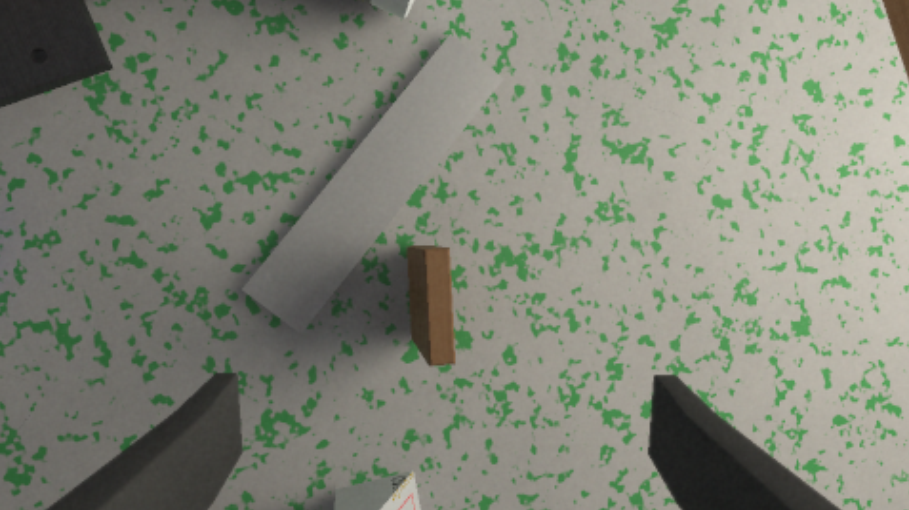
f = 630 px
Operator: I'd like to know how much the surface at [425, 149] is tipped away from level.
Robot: 0°
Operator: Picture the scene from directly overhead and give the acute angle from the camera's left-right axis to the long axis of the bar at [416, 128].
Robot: 52°
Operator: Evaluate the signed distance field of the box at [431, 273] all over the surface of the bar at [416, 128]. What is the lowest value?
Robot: 1.3 centimetres
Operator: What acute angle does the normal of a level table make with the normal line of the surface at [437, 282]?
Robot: 1°
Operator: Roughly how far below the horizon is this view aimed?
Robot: 80°
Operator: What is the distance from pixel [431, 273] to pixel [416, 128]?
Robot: 8.5 centimetres
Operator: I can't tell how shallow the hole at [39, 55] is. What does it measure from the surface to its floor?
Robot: 0.3 centimetres
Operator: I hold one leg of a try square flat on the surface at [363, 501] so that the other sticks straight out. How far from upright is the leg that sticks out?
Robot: 90°
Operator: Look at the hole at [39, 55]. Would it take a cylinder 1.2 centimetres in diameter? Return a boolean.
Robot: False
